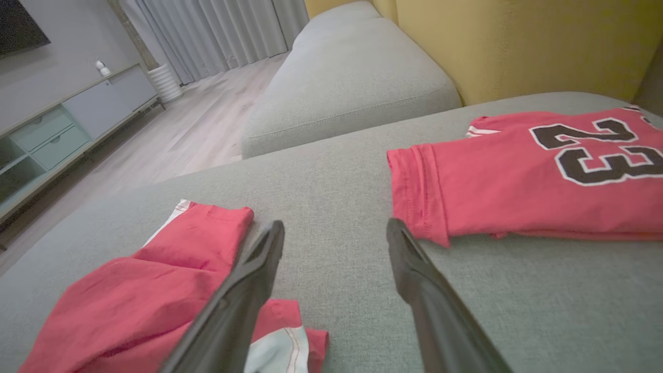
<question>Distance, the low cabinet seen at (x=52, y=135) to the folded jersey seen at (x=529, y=176), in feet? Digits only.</question>
<answer>8.7</answer>
<question>Please report how much more distance separates the camera from pixel (x=116, y=146) than from the folded jersey seen at (x=529, y=176). [feet] Digits only.</question>
<answer>6.7</answer>
<question>For the log: distance between pixel (x=279, y=58) and pixel (x=160, y=84), in feet? Digits only.</question>
<answer>4.7</answer>
